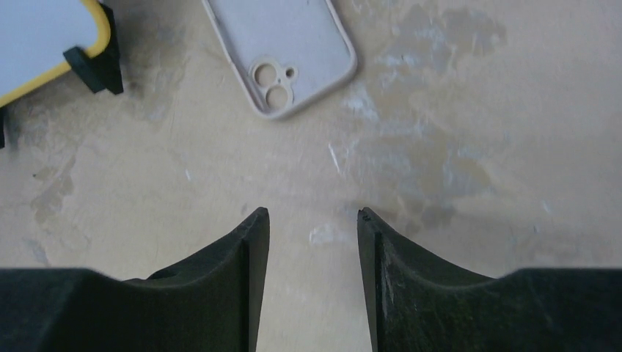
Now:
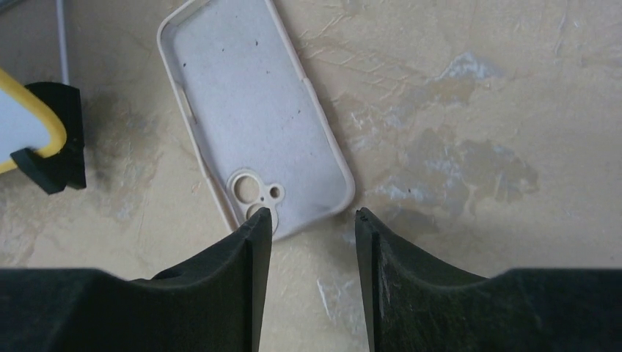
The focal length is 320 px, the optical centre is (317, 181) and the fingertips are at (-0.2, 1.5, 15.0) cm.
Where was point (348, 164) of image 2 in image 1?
[352, 42]
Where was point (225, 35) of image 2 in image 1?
out of view
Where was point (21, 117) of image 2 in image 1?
[75, 12]
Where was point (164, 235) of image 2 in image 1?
[194, 128]
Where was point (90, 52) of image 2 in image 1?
out of view
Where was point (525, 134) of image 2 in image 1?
out of view
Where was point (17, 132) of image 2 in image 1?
[68, 28]
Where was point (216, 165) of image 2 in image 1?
[238, 57]
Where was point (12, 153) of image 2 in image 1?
[64, 53]
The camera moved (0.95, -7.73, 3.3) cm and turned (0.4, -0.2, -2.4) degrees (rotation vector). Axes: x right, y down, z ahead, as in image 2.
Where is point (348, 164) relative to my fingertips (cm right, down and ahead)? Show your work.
Match in image 1: (352, 42)
Lens distortion: small
Without the rotation = (352, 42) rotated by (-0.4, 0.2, 2.4) degrees = (359, 46)
Parallax in y = 46 - 164 = -118 px
Pixels from centre = 46 - 181 = -135 px
Depth = (focal length · move down - pixels from centre · move ahead) / parallax = (320 · (-7.73) - (-135) · 3.3) / (-118) = (-2473.6 - (-445.5)) / (-118) = -2028.1 / (-118) = 17.2 cm
Right of the camera = (x - centre x) · depth / focal length = (348 - 317) · 17.2 / 320 = 1.7 cm
Down from the camera = (y - centre y) · depth / focal length = (164 - 181) · 17.2 / 320 = -0.9 cm
From the fingertips = (right, down, depth) - fingertips = (1.7, -0.9, 17.2) - (-0.2, 1.5, 15.0) = (1.9, -2.4, 2.2) cm
Between the fingers? no
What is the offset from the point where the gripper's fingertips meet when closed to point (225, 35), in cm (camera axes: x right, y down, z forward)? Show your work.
Match in image 1: out of view, so can't triangulate
Estimated depth ≈ 19.2 cm
Right of the camera = (x - centre x) · depth / focal length = (225 - 317) · 19.2 / 320 = -5.5 cm
Down from the camera = (y - centre y) · depth / focal length = (35 - 181) · 19.2 / 320 = -8.8 cm
From the fingertips = (right, down, depth) - fingertips = (-5.5, -8.8, 19.2) - (-0.2, 1.5, 15.0) = (-5.3, -10.3, 4.2) cm
Between the fingers? no
